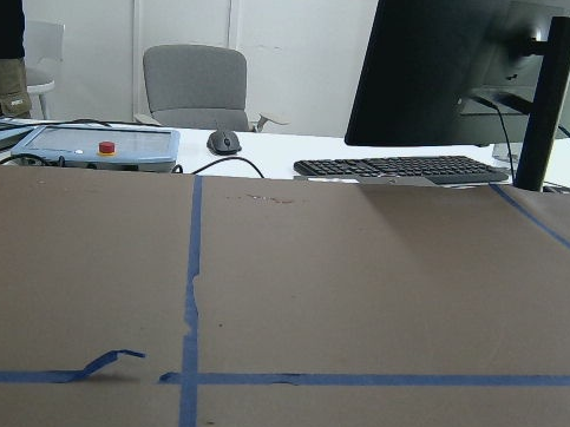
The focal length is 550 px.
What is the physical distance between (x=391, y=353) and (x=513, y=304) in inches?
5.70

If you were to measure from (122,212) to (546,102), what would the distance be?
609 millimetres

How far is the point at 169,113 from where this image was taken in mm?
2105

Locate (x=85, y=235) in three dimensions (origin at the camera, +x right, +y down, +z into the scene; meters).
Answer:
(-0.186, 0.020, 0.500)

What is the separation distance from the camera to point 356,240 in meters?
0.56

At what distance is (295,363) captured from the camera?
357 mm

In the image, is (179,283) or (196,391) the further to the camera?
(179,283)

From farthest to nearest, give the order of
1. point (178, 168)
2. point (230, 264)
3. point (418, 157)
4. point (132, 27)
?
1. point (132, 27)
2. point (418, 157)
3. point (178, 168)
4. point (230, 264)

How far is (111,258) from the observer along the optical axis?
46.2 cm

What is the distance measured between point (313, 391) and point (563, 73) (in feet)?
2.12

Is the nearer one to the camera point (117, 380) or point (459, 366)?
point (117, 380)

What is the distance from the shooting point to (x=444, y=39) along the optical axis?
29.83 inches

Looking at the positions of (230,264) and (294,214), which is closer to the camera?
(230,264)

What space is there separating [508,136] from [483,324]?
0.56 meters

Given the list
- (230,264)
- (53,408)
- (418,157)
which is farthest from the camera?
(418,157)

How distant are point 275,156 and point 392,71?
0.48 m

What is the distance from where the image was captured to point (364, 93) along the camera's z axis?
750 millimetres

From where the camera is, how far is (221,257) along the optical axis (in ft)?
1.60

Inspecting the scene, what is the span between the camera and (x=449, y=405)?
1.105ft

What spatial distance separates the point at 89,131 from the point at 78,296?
2.600 ft

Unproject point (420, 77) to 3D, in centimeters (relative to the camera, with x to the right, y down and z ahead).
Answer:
(18.9, -19.1, 77.2)

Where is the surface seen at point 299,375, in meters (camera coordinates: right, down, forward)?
(0.009, 0.102, 0.346)

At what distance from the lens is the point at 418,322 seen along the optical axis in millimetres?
422
